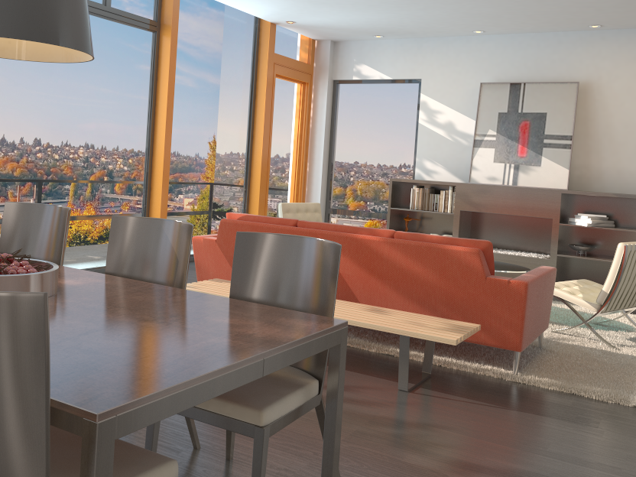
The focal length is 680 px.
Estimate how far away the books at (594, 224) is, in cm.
790.4
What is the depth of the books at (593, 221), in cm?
790.4
